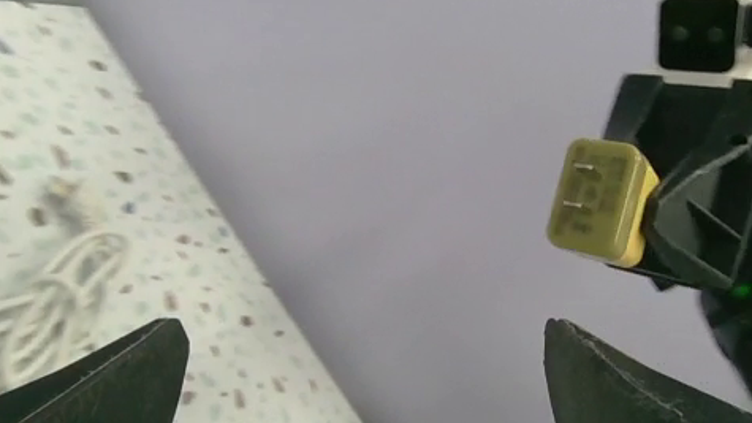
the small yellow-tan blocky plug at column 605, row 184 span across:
3.2 cm.
